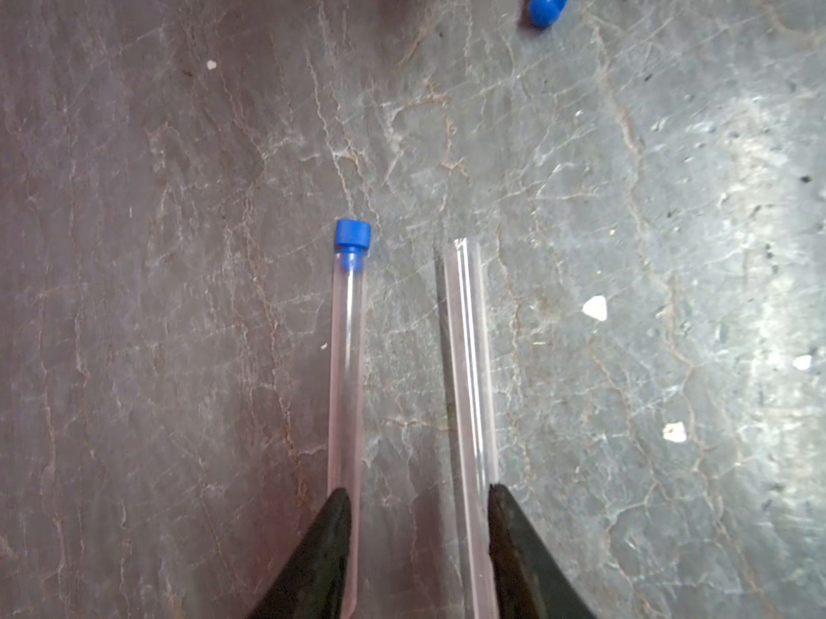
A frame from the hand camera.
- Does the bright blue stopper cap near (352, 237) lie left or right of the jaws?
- Left for the bright blue stopper cap near (352, 237).
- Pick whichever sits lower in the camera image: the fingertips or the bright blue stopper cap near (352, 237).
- The fingertips are lower in the camera image.
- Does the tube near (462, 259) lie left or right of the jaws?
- Right for the tube near (462, 259).
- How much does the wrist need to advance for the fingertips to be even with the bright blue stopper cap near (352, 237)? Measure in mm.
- 87 millimetres ahead.
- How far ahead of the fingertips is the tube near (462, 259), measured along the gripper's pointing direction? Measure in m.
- Approximately 0.081 metres.
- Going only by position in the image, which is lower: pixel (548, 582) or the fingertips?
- In the image, pixel (548, 582) appears lower than the fingertips.
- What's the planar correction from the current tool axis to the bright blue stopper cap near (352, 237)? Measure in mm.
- Go 30 millimetres left and 45 millimetres up.
